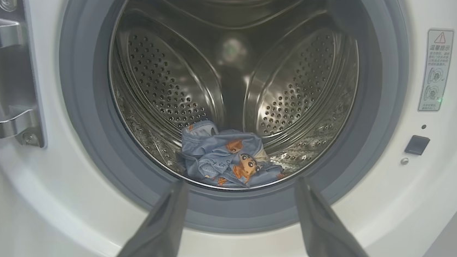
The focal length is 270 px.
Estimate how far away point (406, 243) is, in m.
0.35
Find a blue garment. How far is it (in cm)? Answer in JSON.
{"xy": [228, 162], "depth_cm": 41.2}
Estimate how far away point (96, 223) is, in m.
0.32
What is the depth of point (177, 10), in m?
0.53
